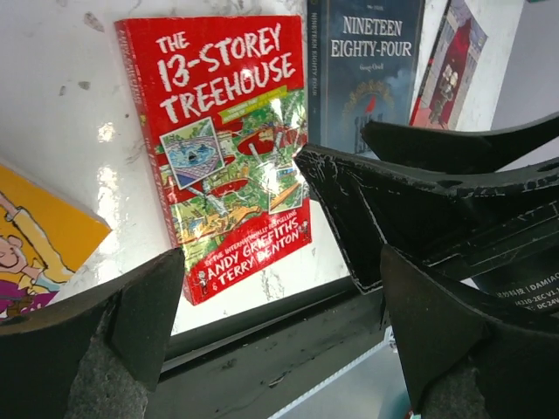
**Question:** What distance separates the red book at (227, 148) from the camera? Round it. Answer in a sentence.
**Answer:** That's 24 centimetres.

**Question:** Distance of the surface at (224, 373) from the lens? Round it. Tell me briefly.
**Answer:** 33 centimetres.

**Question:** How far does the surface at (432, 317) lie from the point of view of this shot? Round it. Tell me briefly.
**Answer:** Maybe 10 centimetres.

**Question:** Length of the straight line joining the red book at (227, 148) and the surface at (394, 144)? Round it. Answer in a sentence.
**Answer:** That's roughly 12 centimetres.

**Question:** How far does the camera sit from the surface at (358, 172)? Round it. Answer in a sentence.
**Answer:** It's about 16 centimetres away.

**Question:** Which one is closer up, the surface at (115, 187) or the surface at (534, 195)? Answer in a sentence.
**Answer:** The surface at (534, 195) is nearer.

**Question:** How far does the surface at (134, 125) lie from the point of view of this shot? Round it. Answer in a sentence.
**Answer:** The surface at (134, 125) sits about 21 centimetres away.

